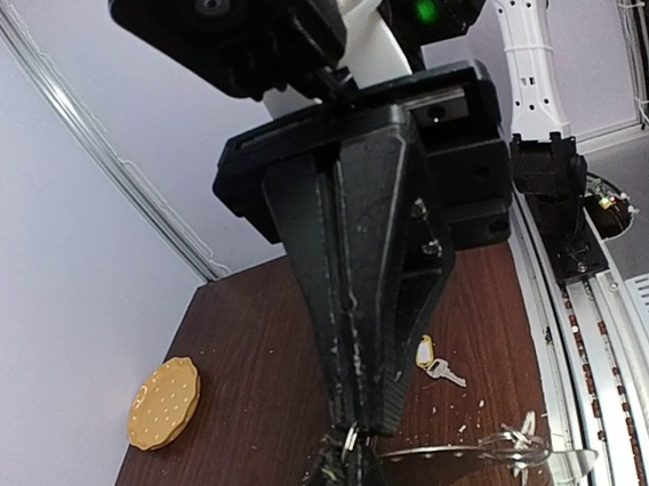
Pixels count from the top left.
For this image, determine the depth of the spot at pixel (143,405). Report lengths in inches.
25.0 inches
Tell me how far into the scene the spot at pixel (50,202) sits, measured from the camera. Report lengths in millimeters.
630 millimeters
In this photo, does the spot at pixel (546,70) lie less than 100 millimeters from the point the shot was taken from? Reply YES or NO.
NO
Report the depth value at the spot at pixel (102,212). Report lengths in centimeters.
73.8 centimeters
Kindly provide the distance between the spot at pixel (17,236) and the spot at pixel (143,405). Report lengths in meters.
0.397 meters
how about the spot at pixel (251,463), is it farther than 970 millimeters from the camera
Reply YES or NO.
NO
